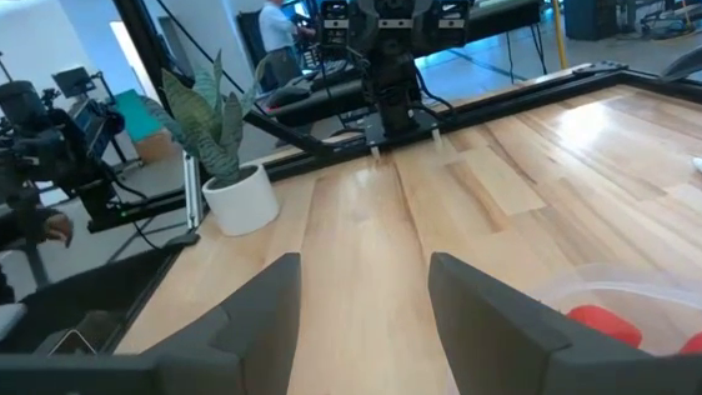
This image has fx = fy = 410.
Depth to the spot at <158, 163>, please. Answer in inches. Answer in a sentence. Along the camera's viewing axis, the spot at <158, 163> is 159.3 inches out.
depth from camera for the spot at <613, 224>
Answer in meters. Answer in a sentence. Looking through the camera, the spot at <613, 224> is about 0.366 meters away.
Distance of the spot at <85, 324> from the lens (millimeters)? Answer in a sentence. The spot at <85, 324> is at a depth of 394 millimeters.
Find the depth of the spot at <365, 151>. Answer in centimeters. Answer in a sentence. The spot at <365, 151> appears at a camera distance of 71.1 centimeters.
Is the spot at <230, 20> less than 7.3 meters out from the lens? yes
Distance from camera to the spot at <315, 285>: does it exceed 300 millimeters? yes
